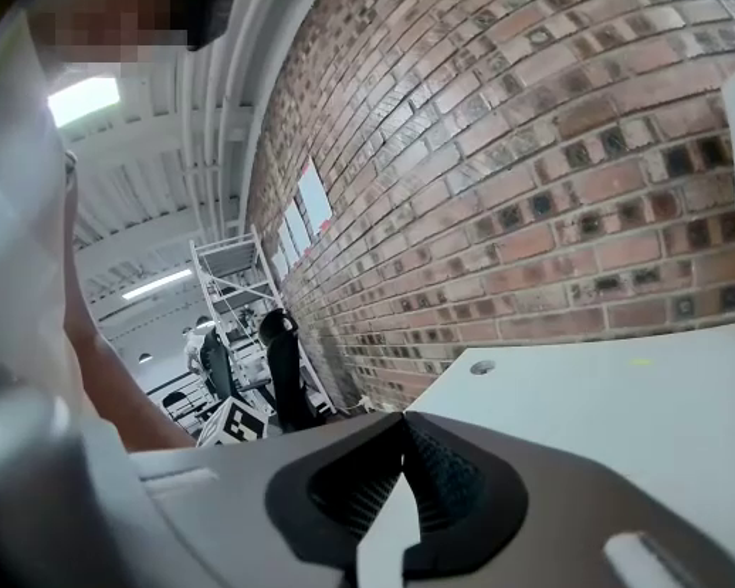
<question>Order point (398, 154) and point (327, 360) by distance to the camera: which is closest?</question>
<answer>point (398, 154)</answer>
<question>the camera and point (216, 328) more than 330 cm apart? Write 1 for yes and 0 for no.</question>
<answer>0</answer>
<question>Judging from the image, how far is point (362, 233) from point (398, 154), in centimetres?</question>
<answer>30.2</answer>
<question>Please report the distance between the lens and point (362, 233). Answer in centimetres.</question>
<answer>76.8</answer>
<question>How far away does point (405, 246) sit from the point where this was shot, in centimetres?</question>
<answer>62.4</answer>
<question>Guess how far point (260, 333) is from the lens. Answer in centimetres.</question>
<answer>103.6</answer>
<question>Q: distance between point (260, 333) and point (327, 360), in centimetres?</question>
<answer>69.9</answer>
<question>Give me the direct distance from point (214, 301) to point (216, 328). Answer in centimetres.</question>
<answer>23.1</answer>
